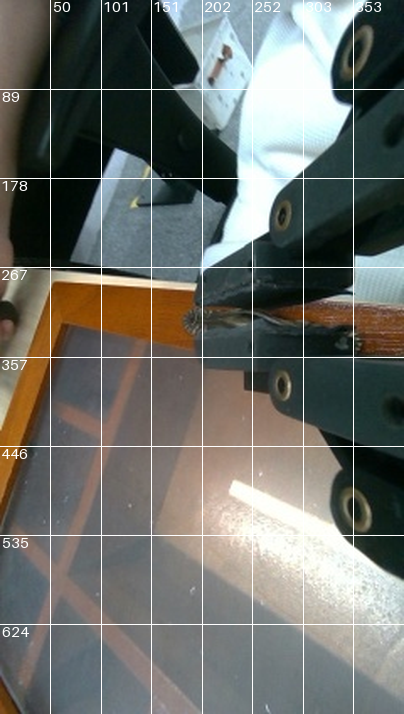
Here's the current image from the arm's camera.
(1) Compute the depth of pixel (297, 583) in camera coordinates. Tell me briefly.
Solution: Roughly 14.0 cm.
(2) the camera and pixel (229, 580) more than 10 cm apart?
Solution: Yes
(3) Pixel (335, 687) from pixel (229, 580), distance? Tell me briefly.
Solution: Looks like 5.7 cm.
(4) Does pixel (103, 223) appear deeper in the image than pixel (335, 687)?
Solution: Yes
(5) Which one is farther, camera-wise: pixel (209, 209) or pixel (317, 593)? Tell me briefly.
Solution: Pixel (209, 209) is deeper.
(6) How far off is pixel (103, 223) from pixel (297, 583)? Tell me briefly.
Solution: The distance is about 173.6 cm.
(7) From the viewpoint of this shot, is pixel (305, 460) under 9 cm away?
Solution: No
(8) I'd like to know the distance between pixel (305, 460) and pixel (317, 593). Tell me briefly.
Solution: I get 4.9 cm.
